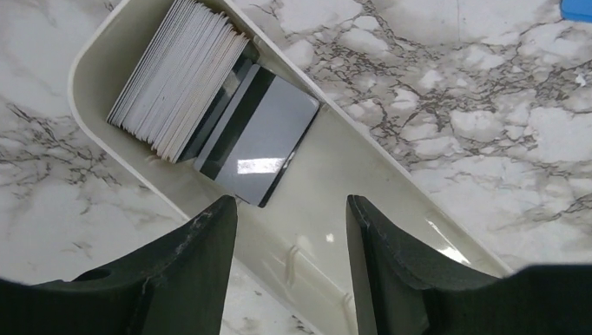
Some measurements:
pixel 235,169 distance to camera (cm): 27
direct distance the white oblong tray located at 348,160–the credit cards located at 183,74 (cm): 13
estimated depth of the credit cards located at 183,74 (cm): 22
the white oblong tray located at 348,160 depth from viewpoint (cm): 28
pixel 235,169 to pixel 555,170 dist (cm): 24
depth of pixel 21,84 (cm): 28
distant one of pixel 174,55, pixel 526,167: pixel 526,167
